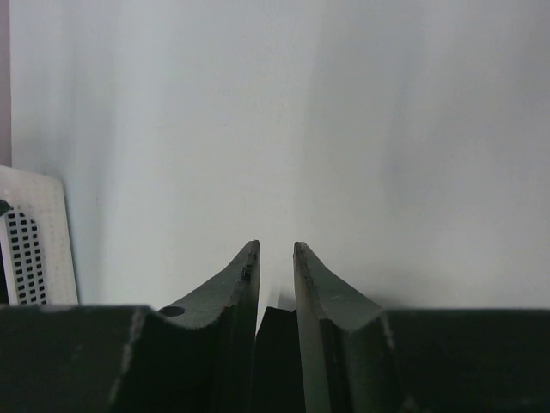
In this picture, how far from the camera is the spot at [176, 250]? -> Roughly 41.9 centimeters
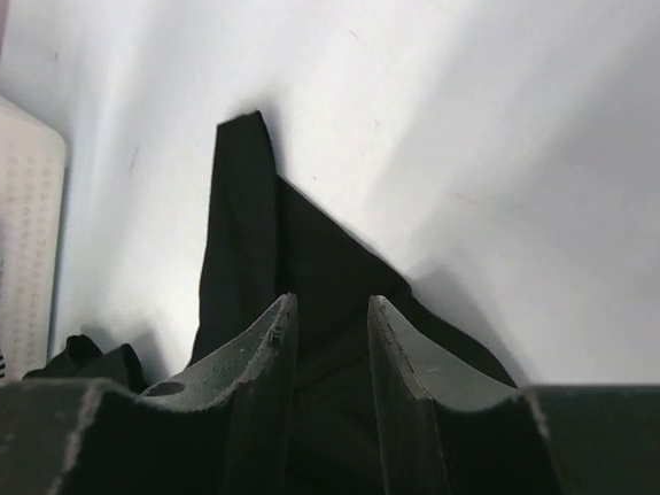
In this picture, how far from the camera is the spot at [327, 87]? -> Roughly 22.5 centimeters
